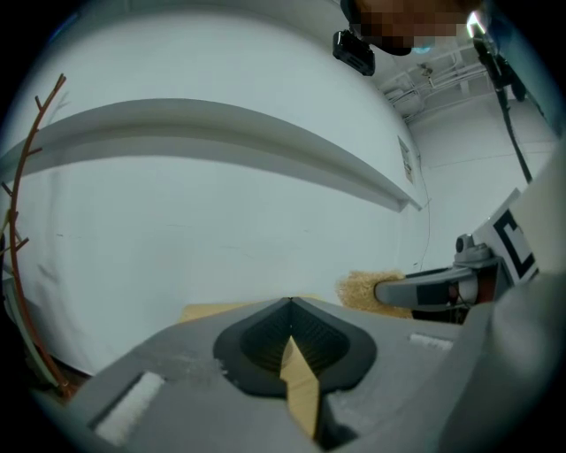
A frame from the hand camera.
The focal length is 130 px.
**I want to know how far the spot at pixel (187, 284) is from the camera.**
around 41.6 cm

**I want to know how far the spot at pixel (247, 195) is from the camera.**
around 52.0 cm

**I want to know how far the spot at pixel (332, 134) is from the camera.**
around 53.2 cm

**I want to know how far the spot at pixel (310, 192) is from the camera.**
around 65.5 cm

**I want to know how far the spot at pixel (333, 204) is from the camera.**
around 72.4 cm

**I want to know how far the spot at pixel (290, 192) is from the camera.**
around 60.5 cm

